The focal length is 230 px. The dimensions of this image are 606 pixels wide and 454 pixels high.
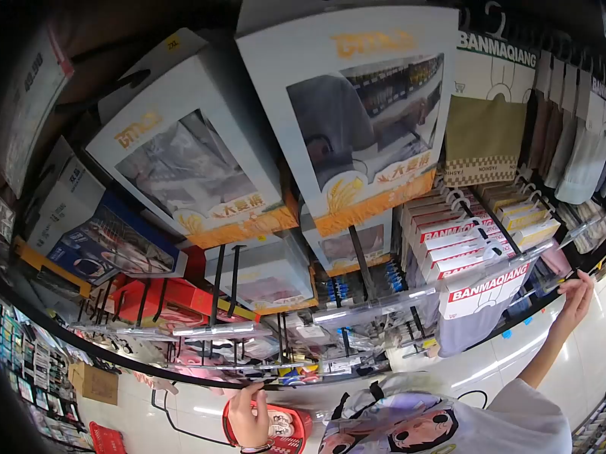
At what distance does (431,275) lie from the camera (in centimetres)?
26.6

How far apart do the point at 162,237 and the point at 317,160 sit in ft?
0.768

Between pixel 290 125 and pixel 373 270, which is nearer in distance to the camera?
pixel 290 125

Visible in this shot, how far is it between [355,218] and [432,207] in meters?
0.162

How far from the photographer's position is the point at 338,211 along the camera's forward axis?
0.201 metres

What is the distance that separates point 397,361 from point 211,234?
42.70 inches

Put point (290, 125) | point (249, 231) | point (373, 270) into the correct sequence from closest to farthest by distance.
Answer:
1. point (290, 125)
2. point (249, 231)
3. point (373, 270)

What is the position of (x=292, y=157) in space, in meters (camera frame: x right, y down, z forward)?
(-0.007, -0.043, 0.142)

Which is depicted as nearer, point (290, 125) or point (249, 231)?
point (290, 125)

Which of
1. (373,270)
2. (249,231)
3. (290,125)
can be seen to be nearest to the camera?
(290,125)

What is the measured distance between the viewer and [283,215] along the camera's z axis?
0.749 ft

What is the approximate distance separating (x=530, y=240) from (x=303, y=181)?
0.331m

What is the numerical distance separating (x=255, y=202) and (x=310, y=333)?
1.707 ft

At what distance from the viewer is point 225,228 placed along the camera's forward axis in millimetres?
240

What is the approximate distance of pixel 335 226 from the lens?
21.9cm

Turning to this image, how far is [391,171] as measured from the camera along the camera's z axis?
0.176m

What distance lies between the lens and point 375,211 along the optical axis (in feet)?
0.717

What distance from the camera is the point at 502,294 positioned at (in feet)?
0.704

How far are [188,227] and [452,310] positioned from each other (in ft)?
1.058

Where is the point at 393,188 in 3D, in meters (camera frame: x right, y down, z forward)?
(0.081, -0.035, 0.197)

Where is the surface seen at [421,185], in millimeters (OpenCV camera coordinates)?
(118, -42, 211)

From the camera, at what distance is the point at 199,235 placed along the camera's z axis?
0.248 metres
